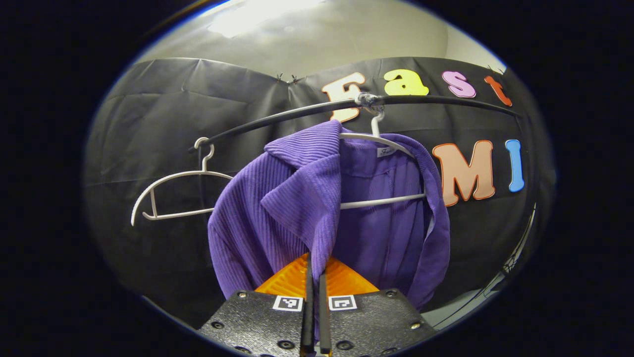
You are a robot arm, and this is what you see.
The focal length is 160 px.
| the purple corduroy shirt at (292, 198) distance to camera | 5in. |
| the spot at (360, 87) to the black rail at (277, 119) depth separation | 18in. |
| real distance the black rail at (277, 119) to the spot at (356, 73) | 31in. |
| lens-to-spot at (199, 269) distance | 14in. |
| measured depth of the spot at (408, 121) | 23in. |
